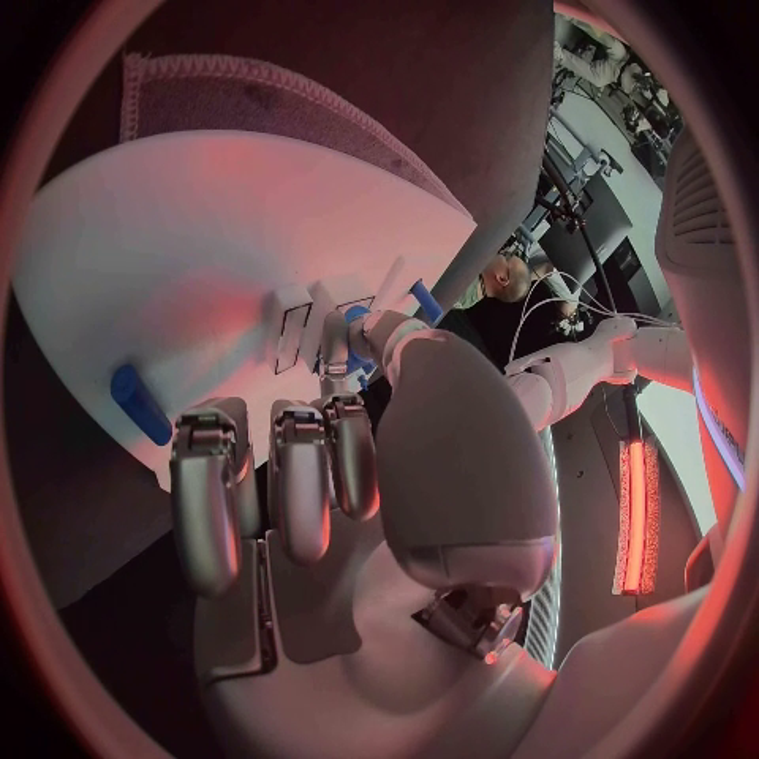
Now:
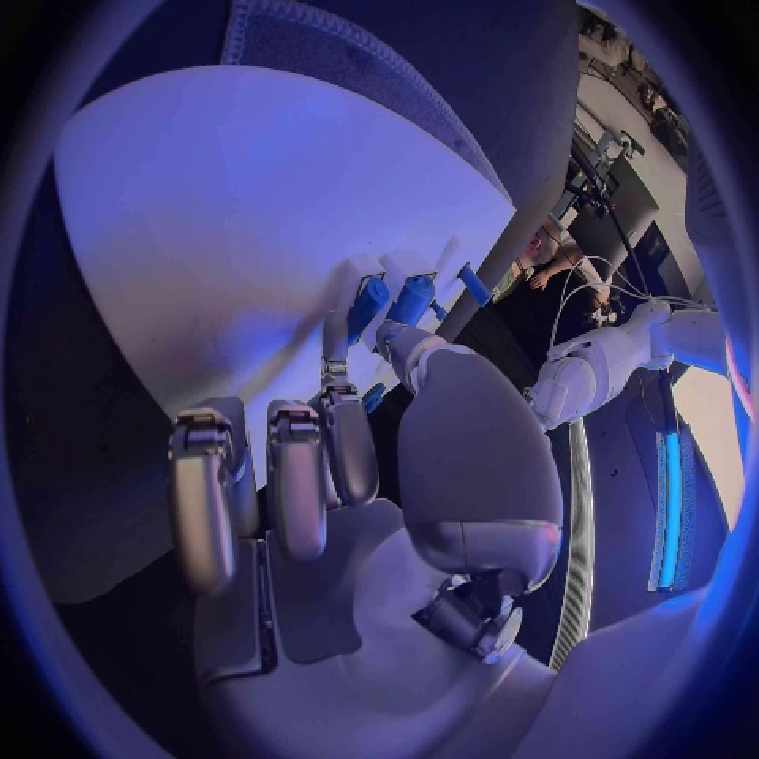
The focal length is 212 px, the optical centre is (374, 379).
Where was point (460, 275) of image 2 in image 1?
[413, 291]
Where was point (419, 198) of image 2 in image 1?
[351, 223]
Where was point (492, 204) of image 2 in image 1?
[446, 221]
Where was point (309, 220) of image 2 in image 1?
[224, 263]
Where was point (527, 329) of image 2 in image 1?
[495, 336]
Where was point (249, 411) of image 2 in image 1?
hidden
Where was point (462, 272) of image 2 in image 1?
[414, 289]
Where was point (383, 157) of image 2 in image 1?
[300, 189]
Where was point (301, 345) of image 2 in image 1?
[236, 372]
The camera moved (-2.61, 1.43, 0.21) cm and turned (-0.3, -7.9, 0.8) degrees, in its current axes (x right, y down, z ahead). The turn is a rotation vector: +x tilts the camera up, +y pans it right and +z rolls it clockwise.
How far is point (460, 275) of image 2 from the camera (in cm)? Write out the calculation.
Same point in image 1: (413, 291)
Lens distortion: too large to triangulate
Depth by eye ≈ 22.2 cm
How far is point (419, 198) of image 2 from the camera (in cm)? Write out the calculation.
Same point in image 1: (351, 223)
Lens distortion: too large to triangulate
Depth by eye ≈ 10.8 cm
